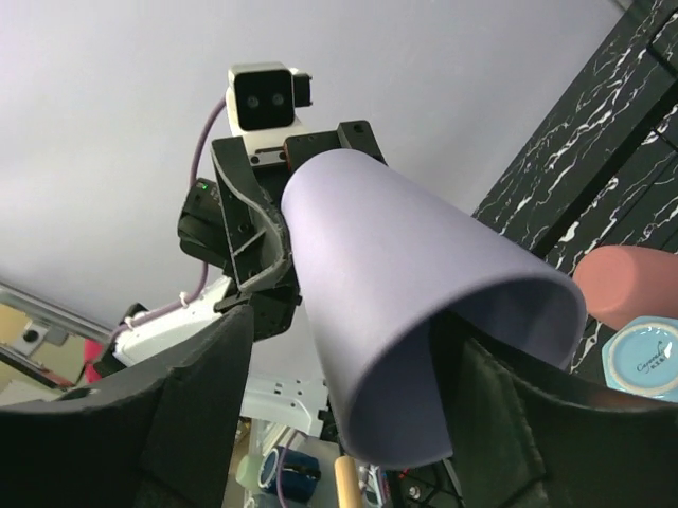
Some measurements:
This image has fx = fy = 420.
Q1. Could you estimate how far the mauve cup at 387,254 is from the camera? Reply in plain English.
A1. 0.118 m.

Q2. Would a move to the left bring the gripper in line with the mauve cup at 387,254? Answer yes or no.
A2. No.

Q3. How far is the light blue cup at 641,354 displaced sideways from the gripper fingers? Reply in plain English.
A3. For the light blue cup at 641,354: 0.188 m right.

